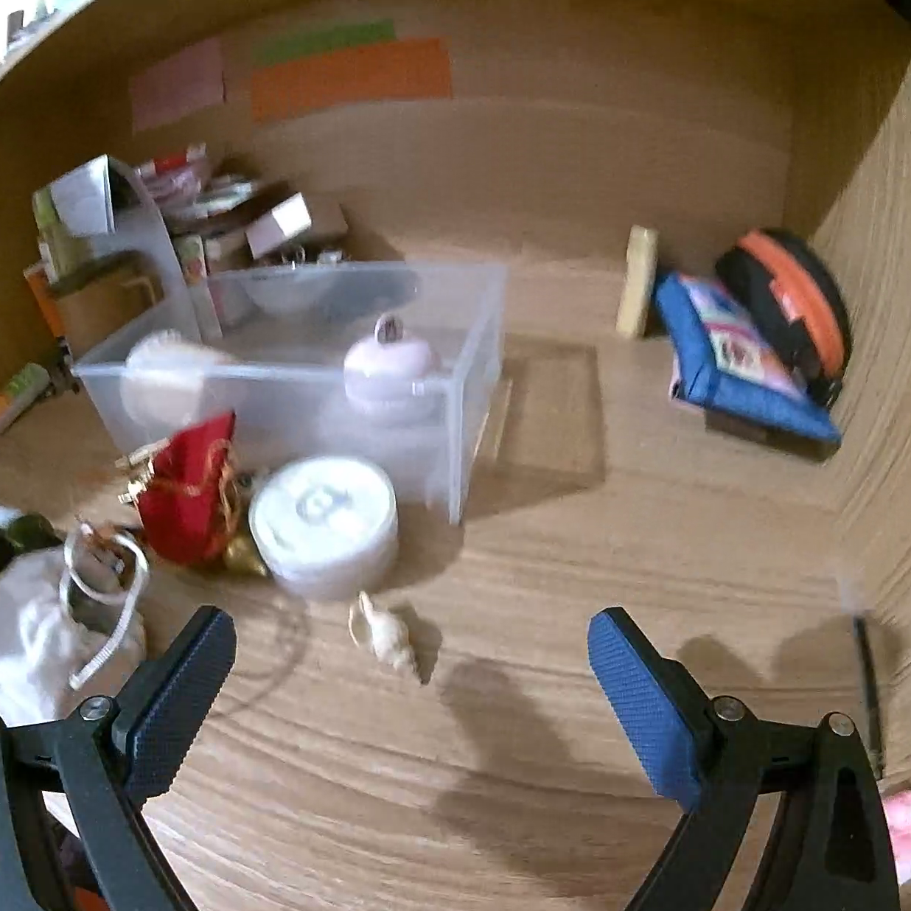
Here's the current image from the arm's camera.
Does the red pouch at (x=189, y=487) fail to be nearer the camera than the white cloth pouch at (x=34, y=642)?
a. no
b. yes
b

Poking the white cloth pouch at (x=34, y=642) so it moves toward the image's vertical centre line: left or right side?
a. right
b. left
b

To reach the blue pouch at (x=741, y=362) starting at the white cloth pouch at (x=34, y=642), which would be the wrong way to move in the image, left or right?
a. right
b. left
b

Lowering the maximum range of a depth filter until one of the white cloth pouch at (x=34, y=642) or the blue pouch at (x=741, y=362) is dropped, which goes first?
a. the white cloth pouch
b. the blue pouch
b

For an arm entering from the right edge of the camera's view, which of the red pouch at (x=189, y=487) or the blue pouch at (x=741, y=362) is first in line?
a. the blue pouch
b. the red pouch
a

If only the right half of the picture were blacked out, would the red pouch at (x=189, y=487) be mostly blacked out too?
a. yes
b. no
b

